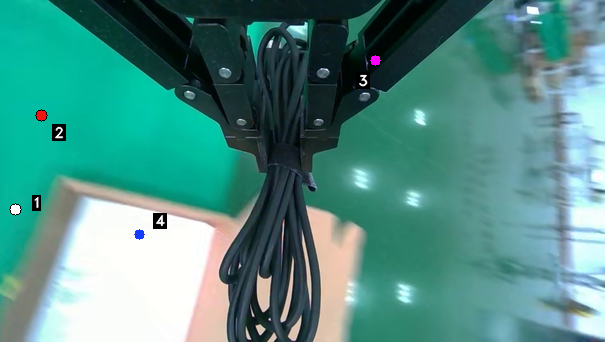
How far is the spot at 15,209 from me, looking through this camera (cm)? The depth is 28.2 cm.
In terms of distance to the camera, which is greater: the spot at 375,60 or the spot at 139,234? The spot at 139,234 is further.
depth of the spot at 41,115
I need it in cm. Maybe 30.0 cm.
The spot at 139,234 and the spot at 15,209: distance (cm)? Around 11.1 cm, point to point.
